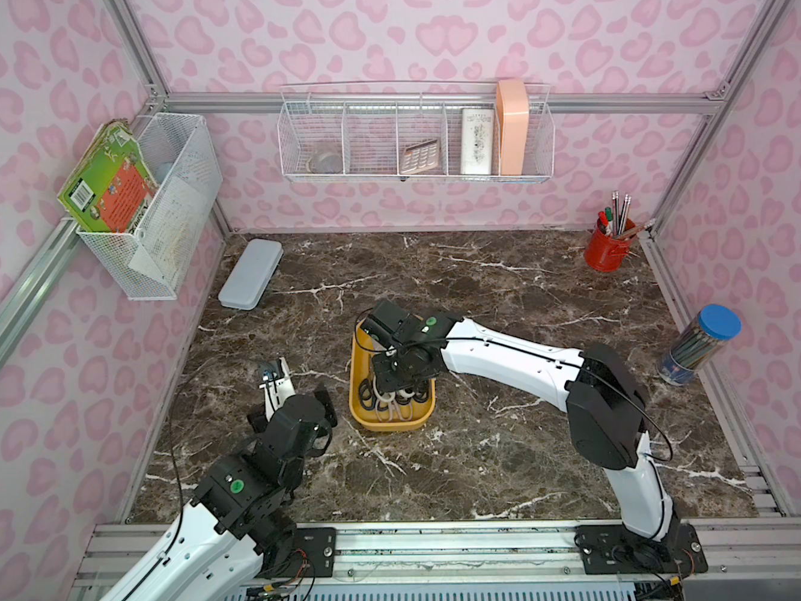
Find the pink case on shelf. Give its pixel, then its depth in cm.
(512, 99), 83.1 cm
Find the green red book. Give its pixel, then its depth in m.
(109, 190), 0.729 m
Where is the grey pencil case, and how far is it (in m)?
(253, 268), 1.133 m
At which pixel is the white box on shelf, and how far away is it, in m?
(476, 124), 0.935 m
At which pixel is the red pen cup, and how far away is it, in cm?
(604, 253), 113.2 cm
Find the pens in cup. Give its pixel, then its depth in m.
(612, 221), 1.105 m
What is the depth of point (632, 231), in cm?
106.1
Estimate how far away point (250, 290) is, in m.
1.082
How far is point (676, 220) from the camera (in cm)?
119.1
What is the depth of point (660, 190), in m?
1.176
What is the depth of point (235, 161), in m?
1.113
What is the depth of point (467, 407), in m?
0.916
